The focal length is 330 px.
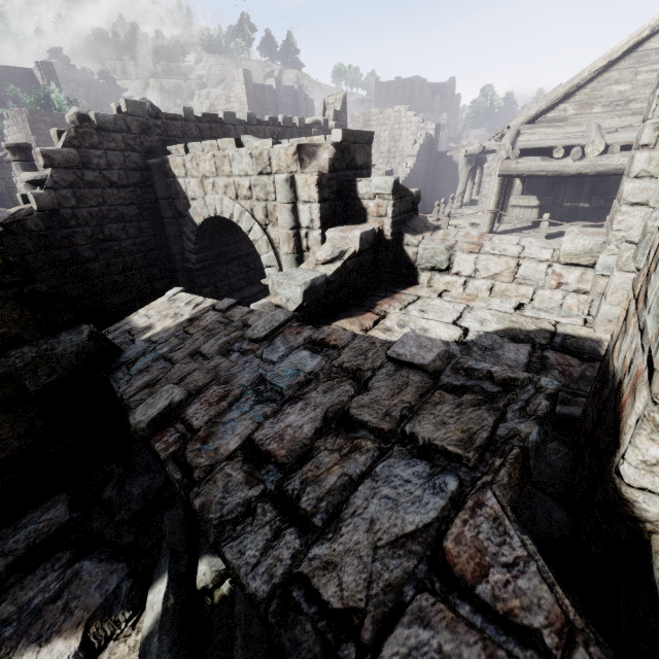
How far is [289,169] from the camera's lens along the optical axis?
251 inches

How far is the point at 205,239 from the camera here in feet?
30.3

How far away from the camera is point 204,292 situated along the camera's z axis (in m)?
9.91

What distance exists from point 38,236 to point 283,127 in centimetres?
914

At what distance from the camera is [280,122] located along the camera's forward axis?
40.8 feet

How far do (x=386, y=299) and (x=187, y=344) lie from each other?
4.25 m

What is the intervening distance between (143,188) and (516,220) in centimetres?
1226

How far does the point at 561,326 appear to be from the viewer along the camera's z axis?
505cm

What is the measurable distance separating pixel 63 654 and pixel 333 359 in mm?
2294

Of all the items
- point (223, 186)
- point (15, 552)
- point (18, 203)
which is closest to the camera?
point (15, 552)

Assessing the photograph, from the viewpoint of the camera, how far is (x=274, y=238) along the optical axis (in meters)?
7.32

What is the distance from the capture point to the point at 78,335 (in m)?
2.87

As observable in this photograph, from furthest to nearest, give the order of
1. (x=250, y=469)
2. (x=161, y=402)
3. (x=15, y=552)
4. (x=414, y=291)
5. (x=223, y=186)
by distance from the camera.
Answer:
(x=223, y=186) > (x=414, y=291) > (x=15, y=552) > (x=161, y=402) > (x=250, y=469)

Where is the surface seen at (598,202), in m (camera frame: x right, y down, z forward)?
(8.75, -4.13, 10.70)

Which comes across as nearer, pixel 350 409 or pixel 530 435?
pixel 530 435

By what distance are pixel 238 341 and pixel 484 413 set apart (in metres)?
1.88

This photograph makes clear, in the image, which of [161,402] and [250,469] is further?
[161,402]

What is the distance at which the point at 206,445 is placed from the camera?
1717 millimetres

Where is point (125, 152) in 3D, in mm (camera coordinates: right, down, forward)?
(-5118, -4421, 8250)

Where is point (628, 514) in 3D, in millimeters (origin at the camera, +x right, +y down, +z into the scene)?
(1073, 663, 1182)

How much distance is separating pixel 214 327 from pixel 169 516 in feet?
5.07

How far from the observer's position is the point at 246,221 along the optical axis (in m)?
7.50
